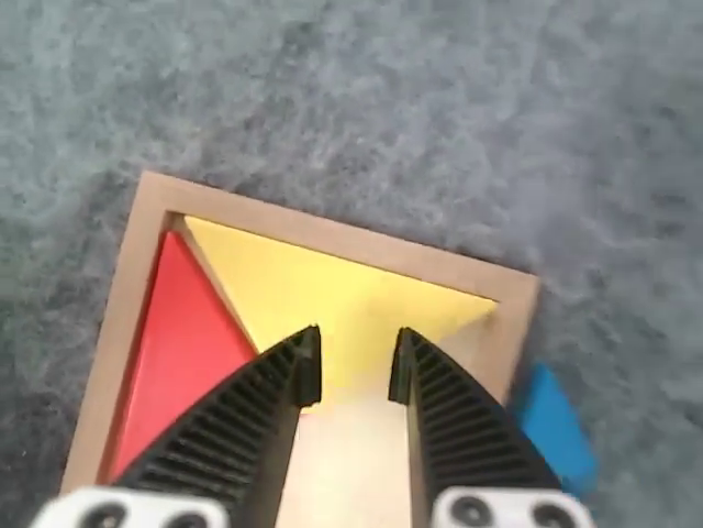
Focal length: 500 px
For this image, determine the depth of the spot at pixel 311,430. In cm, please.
About 15.2 centimeters.
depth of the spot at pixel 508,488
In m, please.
About 0.078 meters.
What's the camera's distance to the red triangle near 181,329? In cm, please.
Estimated at 14.8 centimeters.
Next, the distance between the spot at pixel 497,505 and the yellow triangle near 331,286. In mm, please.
I'd say 84 millimeters.
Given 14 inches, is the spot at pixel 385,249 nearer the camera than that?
yes
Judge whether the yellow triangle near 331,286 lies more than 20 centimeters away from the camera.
no
